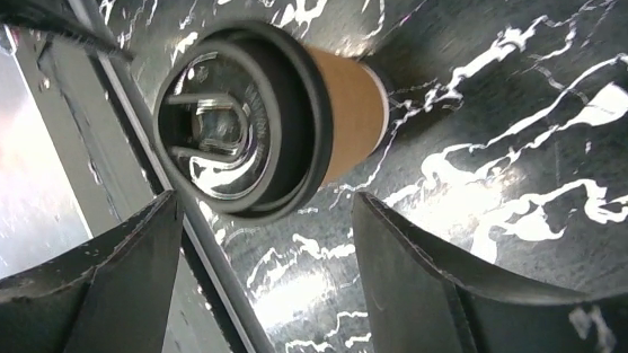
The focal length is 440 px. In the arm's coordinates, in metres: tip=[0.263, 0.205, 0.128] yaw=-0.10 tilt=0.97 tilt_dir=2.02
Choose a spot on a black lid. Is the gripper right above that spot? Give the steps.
Black lid: pixel (238, 118)
Going straight down, the gripper lands at: (311, 187)
Gap right in the picture ≈ -0.028 m
Gap up in the picture ≈ 0.027 m
Picture right, in the arm's axes = (cos(yaw), sin(yaw)) = (cos(-0.10), sin(-0.10)) = (0.995, -0.100)
Picture up, in the arm's axes = (-sin(yaw), cos(yaw)) = (0.100, 0.995)
Move = gap right * picture right + gap up * picture up = -0.028 * (0.995, -0.100) + 0.027 * (0.100, 0.995) = (-0.025, 0.030) m
New position = tip + move = (0.263, 0.205) + (-0.025, 0.030) = (0.238, 0.235) m
Distance to move = sqrt((-0.025)^2 + 0.030^2) = 0.039 m
Lined up (within 0.02 m)? 0.039 >= 0.02, so no
